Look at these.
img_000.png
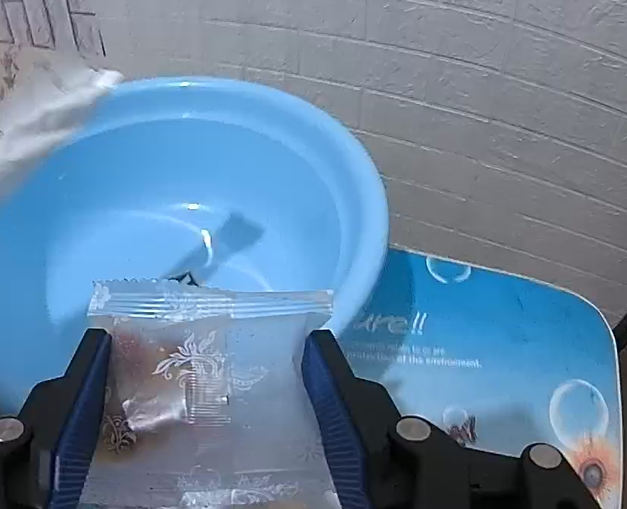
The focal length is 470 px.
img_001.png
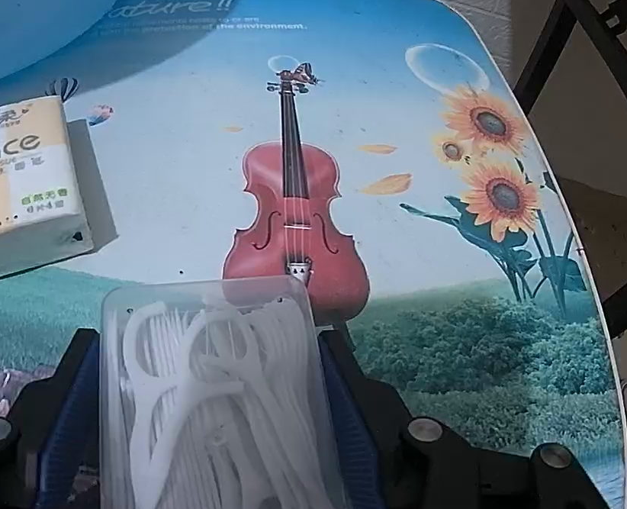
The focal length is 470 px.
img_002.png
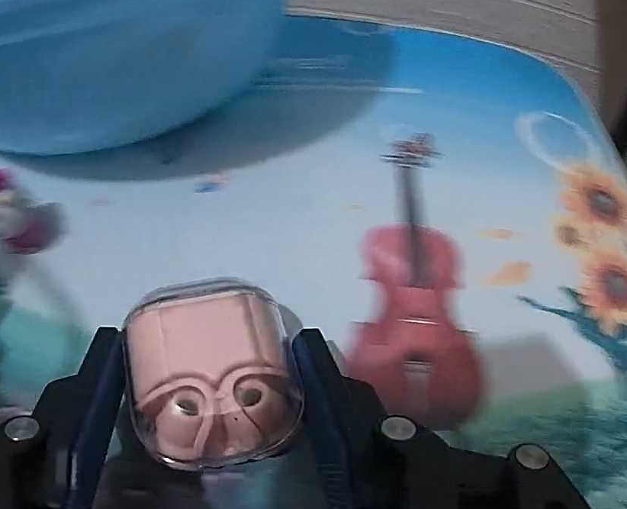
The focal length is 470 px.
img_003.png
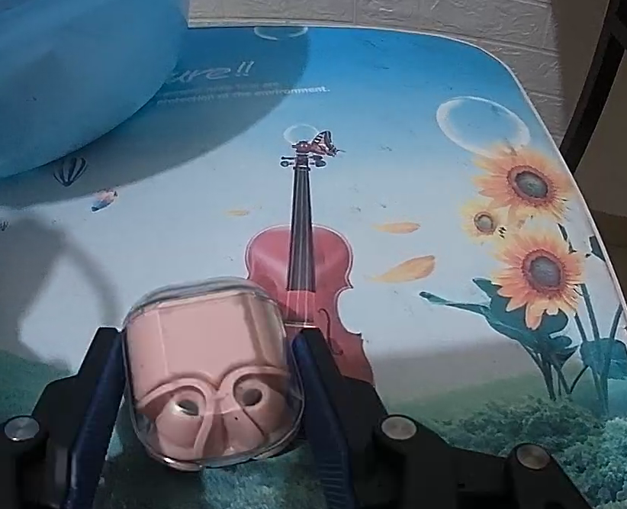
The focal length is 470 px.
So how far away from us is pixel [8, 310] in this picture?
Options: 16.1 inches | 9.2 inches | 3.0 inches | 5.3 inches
5.3 inches
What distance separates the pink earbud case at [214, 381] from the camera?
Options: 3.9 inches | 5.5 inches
3.9 inches
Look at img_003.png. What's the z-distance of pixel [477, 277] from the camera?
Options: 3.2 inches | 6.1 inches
6.1 inches
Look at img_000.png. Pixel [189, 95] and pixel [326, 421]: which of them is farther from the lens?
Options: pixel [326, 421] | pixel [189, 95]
pixel [189, 95]
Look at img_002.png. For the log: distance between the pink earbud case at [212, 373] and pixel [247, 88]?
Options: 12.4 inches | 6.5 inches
6.5 inches
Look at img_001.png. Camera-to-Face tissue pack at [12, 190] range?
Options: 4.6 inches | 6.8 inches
4.6 inches
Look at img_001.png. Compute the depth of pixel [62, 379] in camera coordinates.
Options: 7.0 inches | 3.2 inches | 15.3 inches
3.2 inches
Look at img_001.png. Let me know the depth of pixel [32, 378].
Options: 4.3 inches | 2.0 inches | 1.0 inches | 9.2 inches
4.3 inches
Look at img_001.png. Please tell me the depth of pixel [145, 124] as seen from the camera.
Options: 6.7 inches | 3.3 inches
6.7 inches
